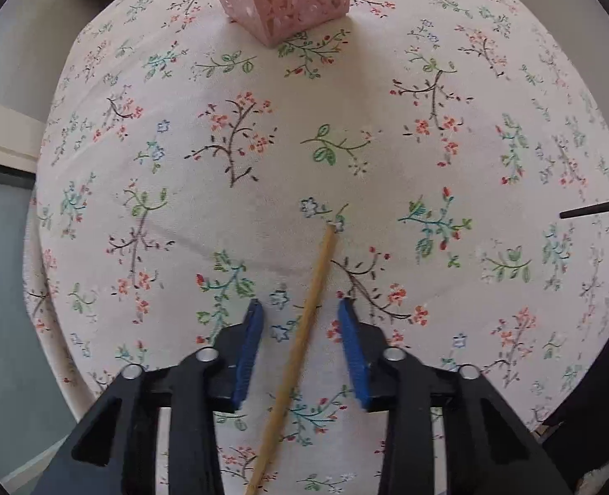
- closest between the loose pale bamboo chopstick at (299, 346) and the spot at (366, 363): The spot at (366, 363)
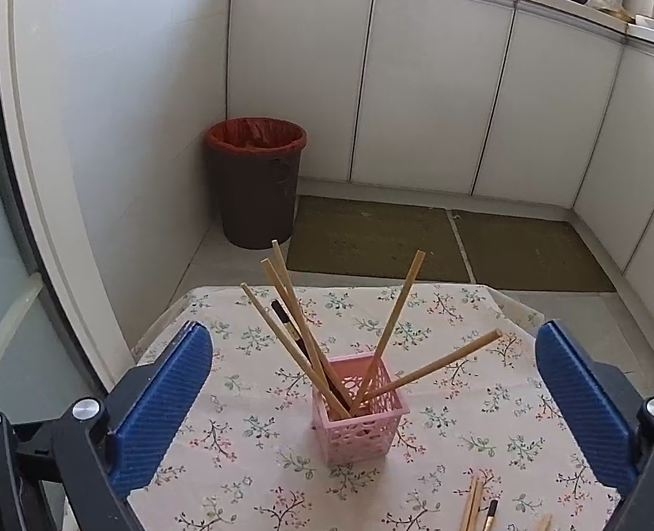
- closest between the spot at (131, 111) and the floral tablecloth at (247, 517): The floral tablecloth at (247, 517)
